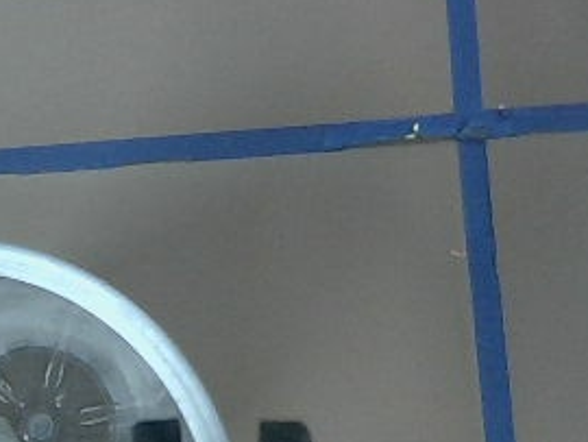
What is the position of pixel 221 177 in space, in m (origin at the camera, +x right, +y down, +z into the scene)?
(-0.025, -0.015, 0.346)

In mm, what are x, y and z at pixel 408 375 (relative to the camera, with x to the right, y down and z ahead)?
(37, 51, 345)

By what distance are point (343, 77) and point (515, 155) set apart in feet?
0.210

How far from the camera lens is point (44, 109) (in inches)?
13.42

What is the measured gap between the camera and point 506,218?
357mm

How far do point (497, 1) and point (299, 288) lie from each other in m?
0.121

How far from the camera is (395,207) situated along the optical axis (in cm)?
35.2

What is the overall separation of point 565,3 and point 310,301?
136mm

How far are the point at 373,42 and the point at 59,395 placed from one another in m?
0.160

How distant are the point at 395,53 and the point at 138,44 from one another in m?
0.088

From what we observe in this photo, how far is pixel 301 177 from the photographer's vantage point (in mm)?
349

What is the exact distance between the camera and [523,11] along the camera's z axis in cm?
36.7

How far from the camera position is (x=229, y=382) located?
1.106ft

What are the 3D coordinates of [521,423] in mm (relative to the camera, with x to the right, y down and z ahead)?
(74, 67, 348)

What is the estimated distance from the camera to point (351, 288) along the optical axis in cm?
34.7

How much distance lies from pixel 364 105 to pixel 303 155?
2.7 centimetres

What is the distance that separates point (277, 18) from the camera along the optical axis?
1.166ft

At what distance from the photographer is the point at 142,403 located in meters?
0.313
